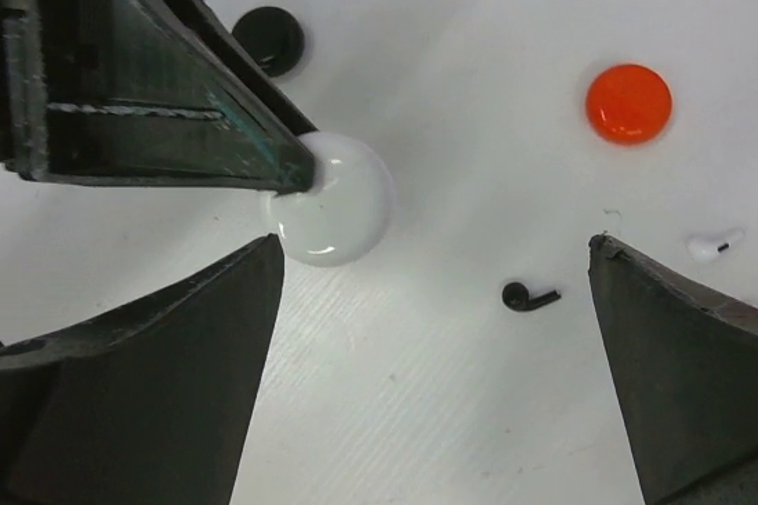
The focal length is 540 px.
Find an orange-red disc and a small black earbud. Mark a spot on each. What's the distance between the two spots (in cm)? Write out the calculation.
Orange-red disc: at (627, 100), depth ≈ 31.0 cm
Small black earbud: at (517, 297), depth ≈ 30.2 cm
Gap across the image ≈ 12.9 cm
Depth gap = 31.0 - 30.2 = 0.8 cm
Total distance = √(gap across the image² + depth gap²) = √(12.9² + 0.8²) = 12.9 cm
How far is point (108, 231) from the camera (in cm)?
34.7
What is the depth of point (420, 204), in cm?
32.9
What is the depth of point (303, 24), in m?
0.367
